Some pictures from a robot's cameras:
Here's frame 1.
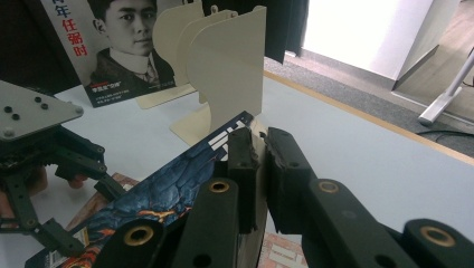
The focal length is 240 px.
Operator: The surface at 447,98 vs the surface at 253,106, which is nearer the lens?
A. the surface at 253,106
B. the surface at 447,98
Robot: A
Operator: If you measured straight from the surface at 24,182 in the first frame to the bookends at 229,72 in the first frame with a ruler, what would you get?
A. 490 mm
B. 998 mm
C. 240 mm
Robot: C
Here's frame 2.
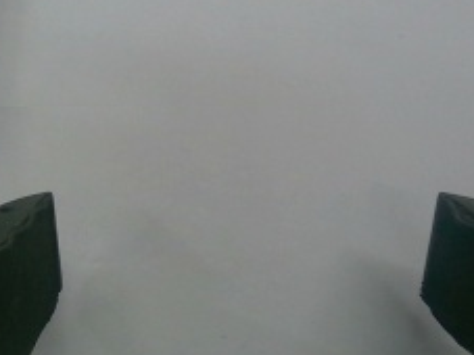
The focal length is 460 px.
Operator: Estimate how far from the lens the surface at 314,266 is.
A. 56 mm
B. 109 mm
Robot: B
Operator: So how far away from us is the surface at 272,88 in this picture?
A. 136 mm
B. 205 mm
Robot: A
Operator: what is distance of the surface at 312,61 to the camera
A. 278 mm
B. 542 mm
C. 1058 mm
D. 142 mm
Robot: D
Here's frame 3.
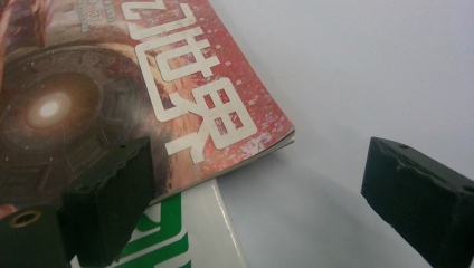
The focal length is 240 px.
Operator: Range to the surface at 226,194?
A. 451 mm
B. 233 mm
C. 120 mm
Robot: C
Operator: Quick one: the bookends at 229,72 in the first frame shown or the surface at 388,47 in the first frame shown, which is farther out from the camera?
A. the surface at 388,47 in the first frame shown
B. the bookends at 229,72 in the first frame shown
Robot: A
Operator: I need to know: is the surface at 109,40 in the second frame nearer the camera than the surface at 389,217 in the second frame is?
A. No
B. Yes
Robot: A
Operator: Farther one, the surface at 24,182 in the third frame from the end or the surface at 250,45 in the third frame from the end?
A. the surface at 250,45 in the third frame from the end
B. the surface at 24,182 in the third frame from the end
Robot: A
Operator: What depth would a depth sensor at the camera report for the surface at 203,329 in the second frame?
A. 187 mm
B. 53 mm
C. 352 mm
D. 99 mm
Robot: D
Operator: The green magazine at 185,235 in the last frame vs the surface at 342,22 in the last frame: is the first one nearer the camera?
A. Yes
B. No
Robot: A
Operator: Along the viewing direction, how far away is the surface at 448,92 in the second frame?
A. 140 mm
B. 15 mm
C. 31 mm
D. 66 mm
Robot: A
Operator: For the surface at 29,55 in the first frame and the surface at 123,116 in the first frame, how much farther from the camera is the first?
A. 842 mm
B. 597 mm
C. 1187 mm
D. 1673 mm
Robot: B
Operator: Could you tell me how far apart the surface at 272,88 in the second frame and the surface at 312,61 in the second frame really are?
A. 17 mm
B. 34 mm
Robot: A
